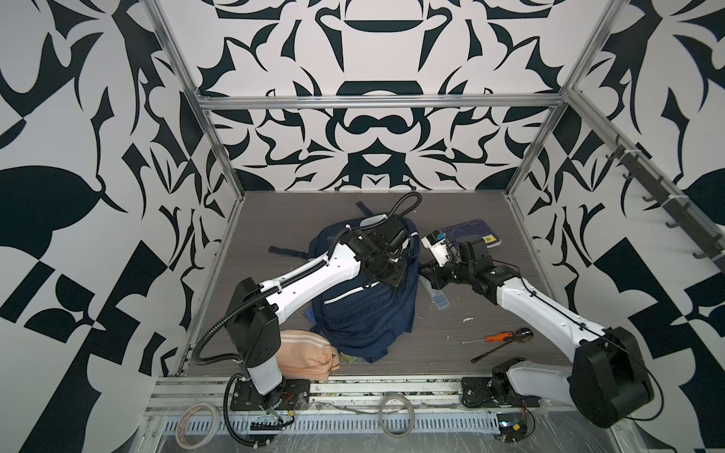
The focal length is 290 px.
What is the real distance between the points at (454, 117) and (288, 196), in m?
0.75
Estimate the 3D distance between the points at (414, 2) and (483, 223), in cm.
77.1
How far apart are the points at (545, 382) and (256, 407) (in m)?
0.67
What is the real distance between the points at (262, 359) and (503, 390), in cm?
55.0
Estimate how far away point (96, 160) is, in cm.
60.5
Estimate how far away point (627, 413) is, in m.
0.42
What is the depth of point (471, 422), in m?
0.72
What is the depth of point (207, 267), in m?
1.03
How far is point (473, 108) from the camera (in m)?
1.00
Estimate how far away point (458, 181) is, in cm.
126.1
